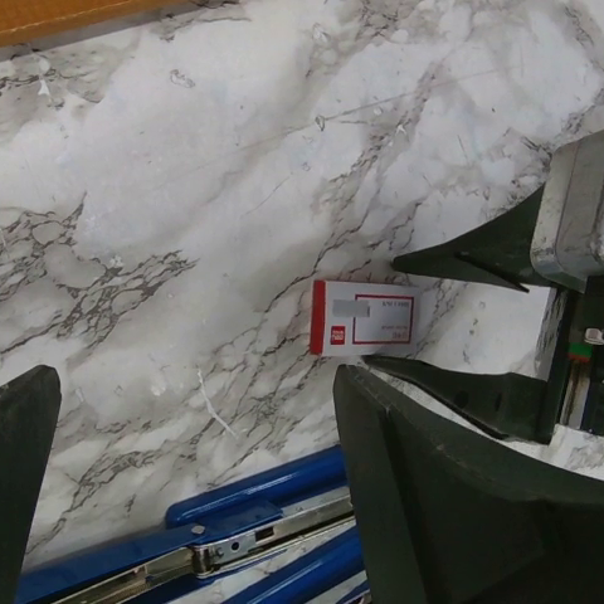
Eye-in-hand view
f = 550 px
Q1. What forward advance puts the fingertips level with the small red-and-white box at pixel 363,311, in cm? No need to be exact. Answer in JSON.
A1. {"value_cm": 11}

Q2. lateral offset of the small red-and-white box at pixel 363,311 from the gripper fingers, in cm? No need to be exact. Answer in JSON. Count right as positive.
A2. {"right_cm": 8}

